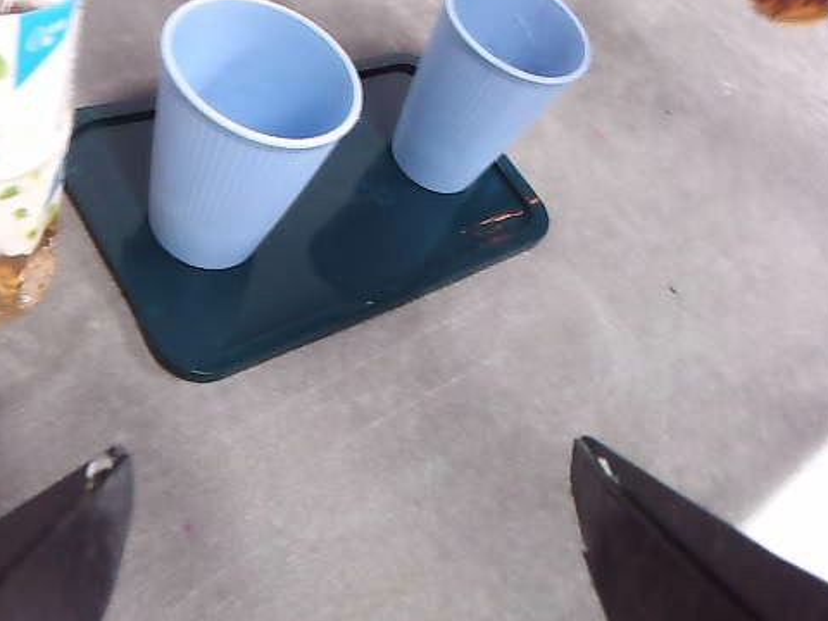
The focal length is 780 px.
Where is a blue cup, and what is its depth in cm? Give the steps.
Position in the image: (457, 116)
Edges: (419, 62), (544, 108)
Span in pixels = sqrt((544 - 419)^2 + (108 - 62)^2) = 133 px
True span ≈ 7.2 cm
Distance from the camera = focal length * true span / span in pixels = 780 * 7.2 / 133 = 42.2 cm
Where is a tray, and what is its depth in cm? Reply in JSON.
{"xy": [366, 242], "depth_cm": 43.5}
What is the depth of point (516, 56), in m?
0.456
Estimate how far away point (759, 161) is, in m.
0.647
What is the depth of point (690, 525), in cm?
9.2
